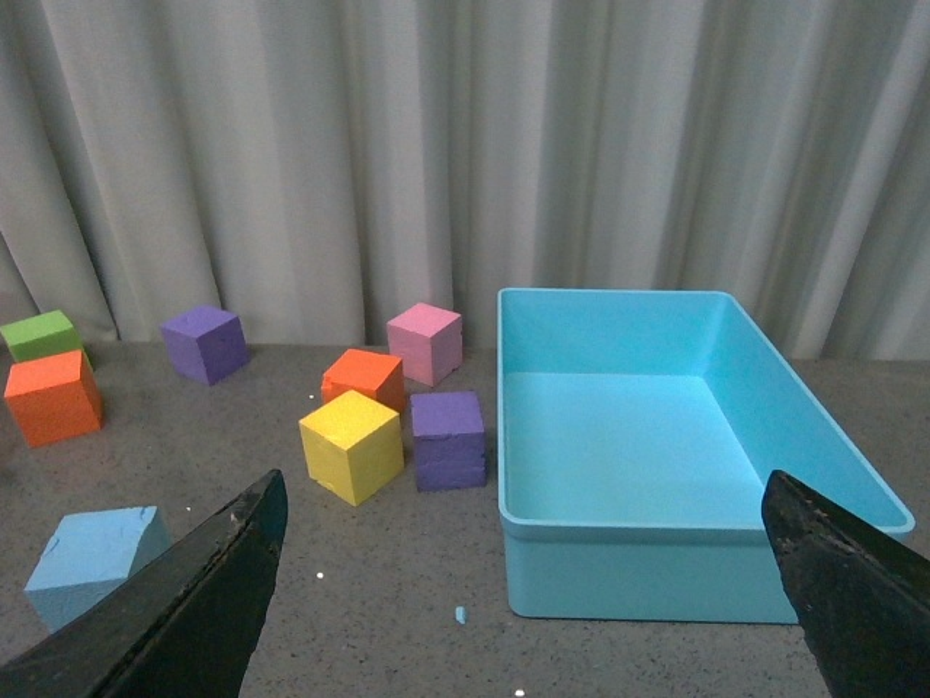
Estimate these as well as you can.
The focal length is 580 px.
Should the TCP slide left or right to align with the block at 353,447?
Left.
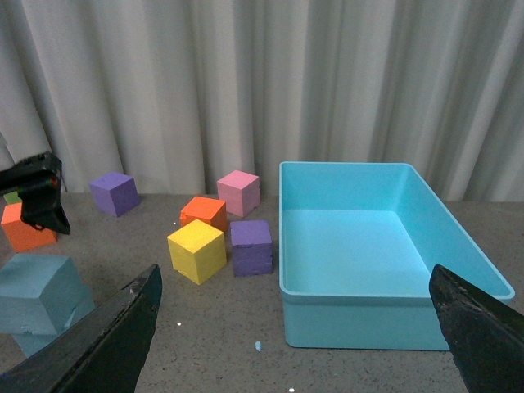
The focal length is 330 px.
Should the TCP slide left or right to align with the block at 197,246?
Left.
